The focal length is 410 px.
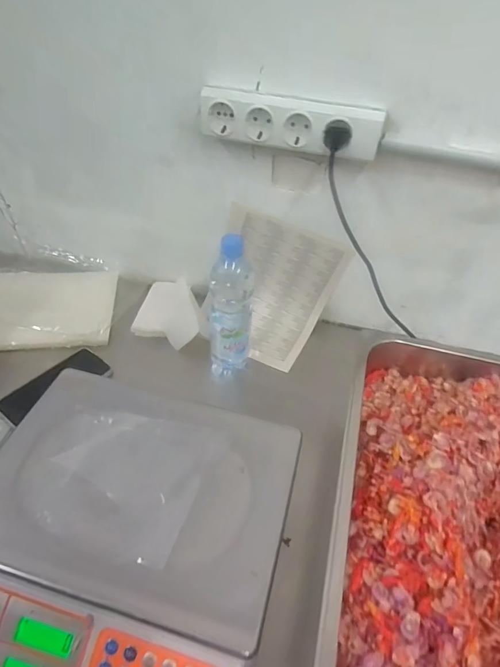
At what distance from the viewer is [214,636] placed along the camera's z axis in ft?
1.190

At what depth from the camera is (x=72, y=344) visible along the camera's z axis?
0.741 metres

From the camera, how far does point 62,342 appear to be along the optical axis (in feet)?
2.459

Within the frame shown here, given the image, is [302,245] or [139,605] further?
[302,245]

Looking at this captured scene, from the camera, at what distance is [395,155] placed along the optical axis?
562 mm

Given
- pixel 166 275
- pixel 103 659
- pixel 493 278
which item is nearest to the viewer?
pixel 103 659

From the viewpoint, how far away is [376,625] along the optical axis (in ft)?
1.138

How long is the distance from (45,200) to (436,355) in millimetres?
820

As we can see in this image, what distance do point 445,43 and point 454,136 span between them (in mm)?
111

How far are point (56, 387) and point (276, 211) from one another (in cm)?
42.0

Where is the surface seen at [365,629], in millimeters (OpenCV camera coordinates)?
(97, 249, 348)

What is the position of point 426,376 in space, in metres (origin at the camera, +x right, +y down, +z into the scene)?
(0.253, 0.062, 0.592)

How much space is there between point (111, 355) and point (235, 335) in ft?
0.785

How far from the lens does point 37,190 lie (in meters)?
0.865

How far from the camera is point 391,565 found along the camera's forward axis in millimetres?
374

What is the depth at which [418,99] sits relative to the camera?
0.529 meters

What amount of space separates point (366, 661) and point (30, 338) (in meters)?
0.671

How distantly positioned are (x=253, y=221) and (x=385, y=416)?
37.8 centimetres

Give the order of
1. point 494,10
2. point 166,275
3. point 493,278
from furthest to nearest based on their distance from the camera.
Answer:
point 166,275 > point 493,278 > point 494,10

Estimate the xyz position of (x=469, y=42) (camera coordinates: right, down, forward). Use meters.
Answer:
(0.269, -0.357, 0.508)

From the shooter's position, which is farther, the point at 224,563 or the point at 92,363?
the point at 92,363

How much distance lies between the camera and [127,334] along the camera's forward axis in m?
0.749

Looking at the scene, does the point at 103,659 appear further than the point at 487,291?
No
